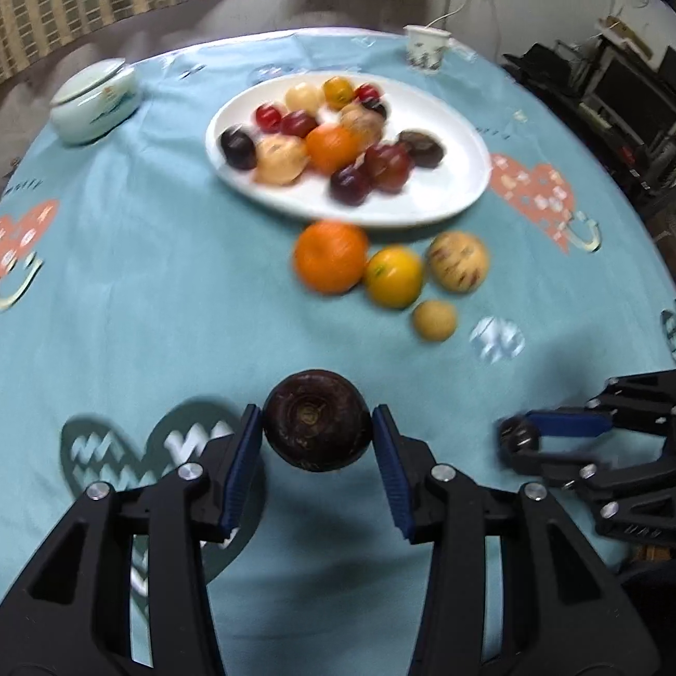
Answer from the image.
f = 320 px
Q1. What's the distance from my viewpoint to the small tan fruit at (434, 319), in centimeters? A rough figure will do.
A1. Around 18 cm.

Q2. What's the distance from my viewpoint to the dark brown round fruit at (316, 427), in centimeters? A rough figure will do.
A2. Around 11 cm.

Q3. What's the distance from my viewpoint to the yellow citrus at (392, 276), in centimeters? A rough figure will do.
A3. Around 18 cm.

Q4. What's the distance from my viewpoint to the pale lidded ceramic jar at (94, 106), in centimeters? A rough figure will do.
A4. Around 24 cm.

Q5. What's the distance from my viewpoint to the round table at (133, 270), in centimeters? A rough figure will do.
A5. Around 21 cm.

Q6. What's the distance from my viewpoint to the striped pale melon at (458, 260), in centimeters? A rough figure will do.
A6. Around 19 cm.

